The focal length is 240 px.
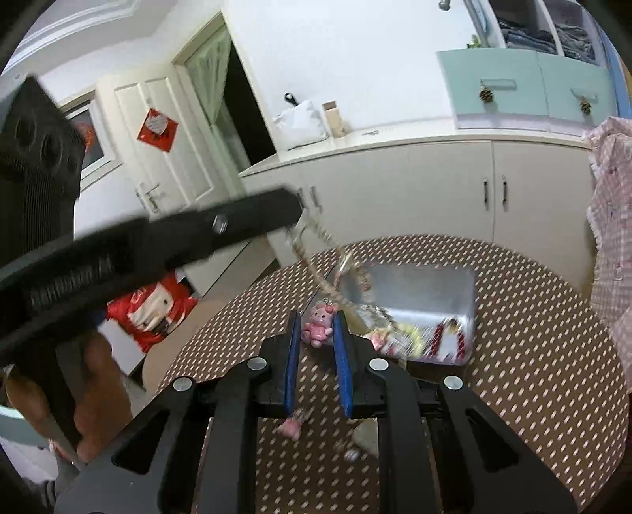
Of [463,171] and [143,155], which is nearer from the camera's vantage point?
[463,171]

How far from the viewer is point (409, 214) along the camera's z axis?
84.8 cm

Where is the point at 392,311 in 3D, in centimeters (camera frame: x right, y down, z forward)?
(8.5, 5.7, 25.5)

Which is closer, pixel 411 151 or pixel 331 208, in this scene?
pixel 411 151

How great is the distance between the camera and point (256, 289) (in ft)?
1.255

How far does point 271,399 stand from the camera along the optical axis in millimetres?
66

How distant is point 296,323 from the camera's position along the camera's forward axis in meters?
0.109

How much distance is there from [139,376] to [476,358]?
1.786 m

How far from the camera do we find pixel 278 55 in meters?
1.052

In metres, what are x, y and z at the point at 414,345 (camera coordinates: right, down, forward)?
(0.091, 0.078, 0.200)

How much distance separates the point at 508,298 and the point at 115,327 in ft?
5.807

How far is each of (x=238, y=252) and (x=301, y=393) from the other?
6.907 feet

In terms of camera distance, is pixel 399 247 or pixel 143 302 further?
pixel 143 302

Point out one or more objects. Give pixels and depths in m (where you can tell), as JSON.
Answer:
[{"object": "gold chain", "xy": [328, 253]}, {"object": "open metal box", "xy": [466, 285], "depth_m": 0.188}, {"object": "dotted table", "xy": [553, 356]}, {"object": "pink bear charm", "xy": [318, 324], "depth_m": 0.120}]

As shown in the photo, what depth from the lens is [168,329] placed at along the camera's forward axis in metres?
0.831

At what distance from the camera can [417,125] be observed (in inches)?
33.76

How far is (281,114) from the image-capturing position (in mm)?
1196

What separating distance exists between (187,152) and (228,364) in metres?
1.964
